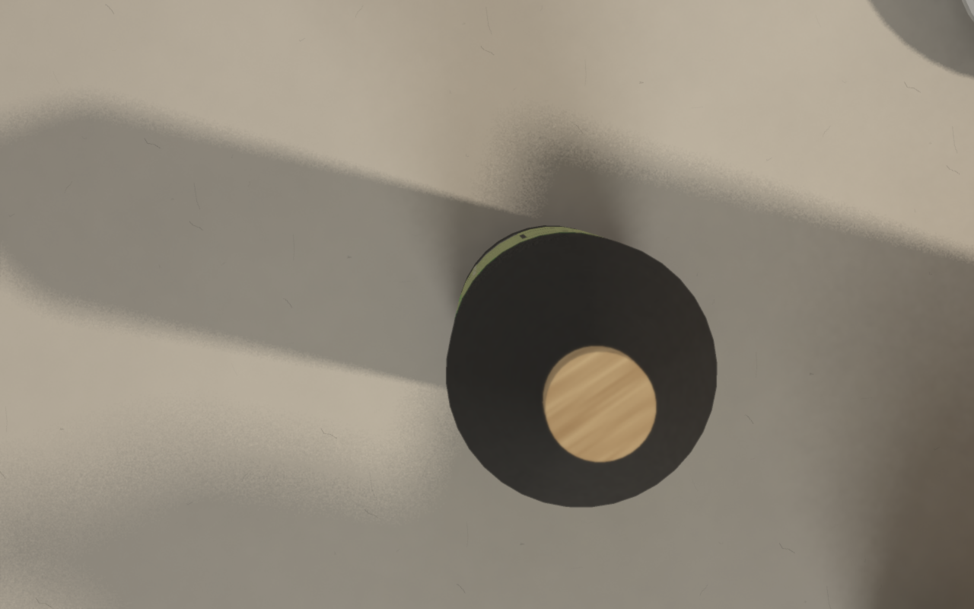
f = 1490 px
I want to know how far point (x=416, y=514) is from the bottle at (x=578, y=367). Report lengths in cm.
33.4 cm.

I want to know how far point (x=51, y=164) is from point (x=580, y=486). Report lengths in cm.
36.2 cm.

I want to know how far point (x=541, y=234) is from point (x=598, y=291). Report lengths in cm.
12.2 cm.

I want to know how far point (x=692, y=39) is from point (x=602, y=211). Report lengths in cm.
9.2 cm.

